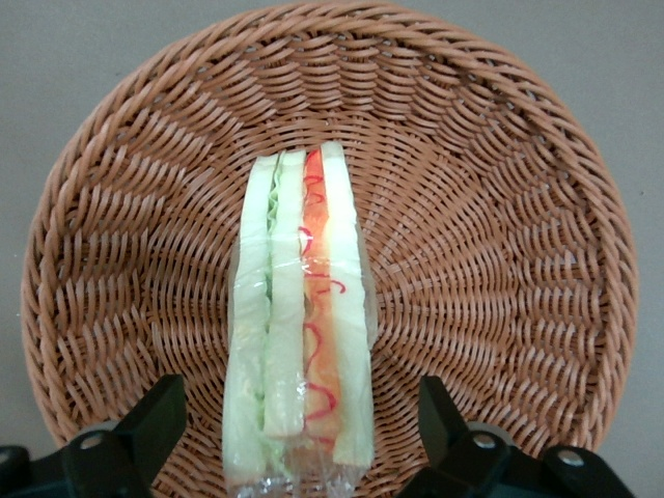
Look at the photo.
Query: Where in the image can you see a plastic-wrapped triangular sandwich?
Result: (x=302, y=323)
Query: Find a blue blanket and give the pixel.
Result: No blue blanket in this image.
Query: Given the gripper's current pointing direction, how far ahead of the fingertips is the reddish-brown wicker basket at (x=497, y=206)? Report lengths in centimetres. Digits only.
Result: 8.3
